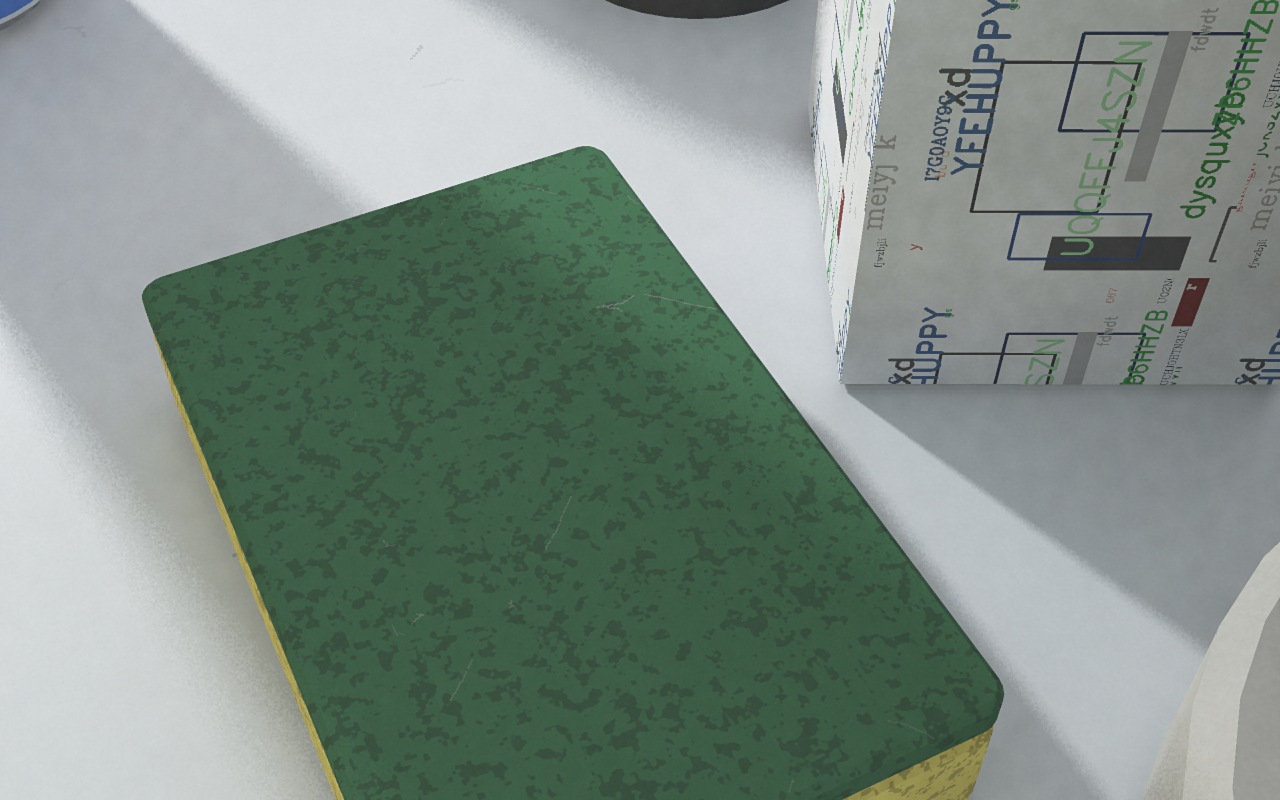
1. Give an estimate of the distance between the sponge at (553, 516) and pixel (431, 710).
1.2 in
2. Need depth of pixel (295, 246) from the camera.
9.1 in
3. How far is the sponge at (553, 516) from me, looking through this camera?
7.8 in
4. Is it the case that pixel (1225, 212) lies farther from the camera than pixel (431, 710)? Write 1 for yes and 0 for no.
1
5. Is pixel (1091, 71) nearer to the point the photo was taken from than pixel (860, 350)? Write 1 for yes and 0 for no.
1
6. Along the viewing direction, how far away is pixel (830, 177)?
10.2 in
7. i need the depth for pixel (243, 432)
8.2 in
